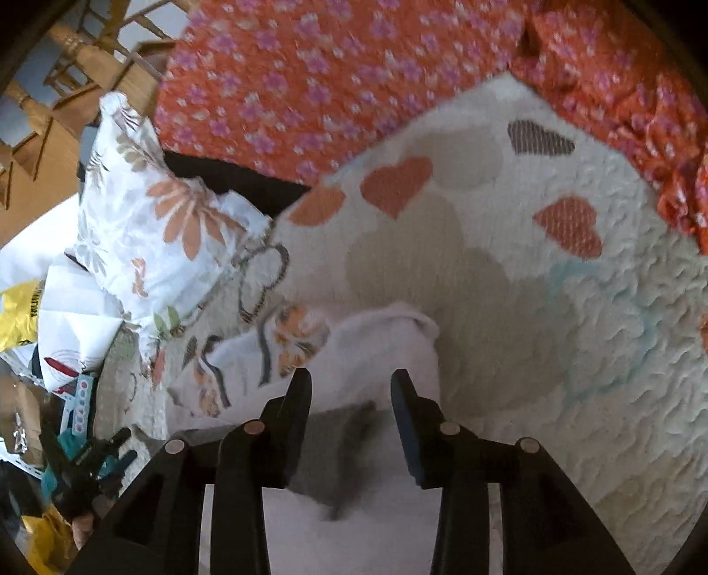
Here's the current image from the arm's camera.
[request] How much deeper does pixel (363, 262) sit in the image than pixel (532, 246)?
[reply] 8.2 cm
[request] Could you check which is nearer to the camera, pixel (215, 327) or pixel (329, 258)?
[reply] Pixel (329, 258)
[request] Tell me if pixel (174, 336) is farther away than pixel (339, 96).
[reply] Yes
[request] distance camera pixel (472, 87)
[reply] 27.6 cm
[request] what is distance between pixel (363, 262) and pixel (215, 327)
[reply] 24.7 cm
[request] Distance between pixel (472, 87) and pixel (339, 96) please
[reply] 20.0 cm
